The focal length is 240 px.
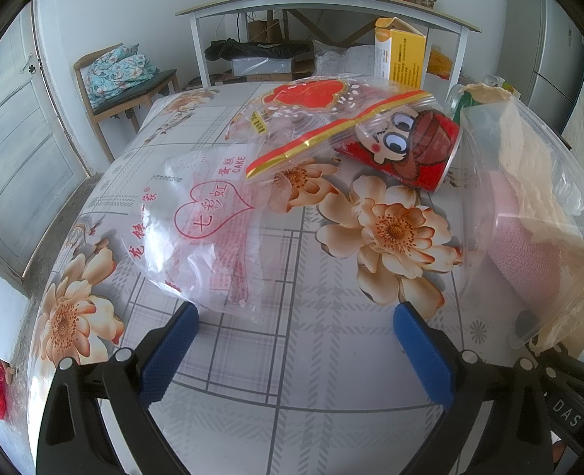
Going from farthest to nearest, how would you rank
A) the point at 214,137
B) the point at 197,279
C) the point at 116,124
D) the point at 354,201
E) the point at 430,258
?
the point at 116,124, the point at 214,137, the point at 354,201, the point at 430,258, the point at 197,279

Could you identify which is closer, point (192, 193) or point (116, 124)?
point (192, 193)

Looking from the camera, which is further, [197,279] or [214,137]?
[214,137]

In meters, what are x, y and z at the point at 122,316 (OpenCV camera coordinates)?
(-0.099, 0.046, 0.107)

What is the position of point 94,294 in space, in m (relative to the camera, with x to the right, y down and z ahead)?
(-0.130, 0.037, 0.113)

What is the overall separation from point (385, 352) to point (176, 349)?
9.4cm

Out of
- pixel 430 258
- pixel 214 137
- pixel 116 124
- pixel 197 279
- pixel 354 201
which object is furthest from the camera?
pixel 116 124

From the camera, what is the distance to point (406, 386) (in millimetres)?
87

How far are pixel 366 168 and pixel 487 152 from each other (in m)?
0.100

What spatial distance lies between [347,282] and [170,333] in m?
0.089

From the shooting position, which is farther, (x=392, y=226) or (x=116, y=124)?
(x=116, y=124)

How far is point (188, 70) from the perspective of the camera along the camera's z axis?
4.290 ft

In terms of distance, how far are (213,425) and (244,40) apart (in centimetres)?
171.0

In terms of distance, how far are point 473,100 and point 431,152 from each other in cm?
16.6

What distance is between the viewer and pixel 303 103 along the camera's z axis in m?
0.137

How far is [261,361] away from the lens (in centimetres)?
9.8

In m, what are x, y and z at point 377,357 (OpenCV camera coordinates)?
(0.040, 0.057, 0.098)

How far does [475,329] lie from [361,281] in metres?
0.079

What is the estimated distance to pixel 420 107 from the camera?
123 millimetres

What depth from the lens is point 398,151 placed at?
0.448ft

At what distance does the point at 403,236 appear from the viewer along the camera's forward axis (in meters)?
0.139

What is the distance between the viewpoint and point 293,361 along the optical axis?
9.8cm

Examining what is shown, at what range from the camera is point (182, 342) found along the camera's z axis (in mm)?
87
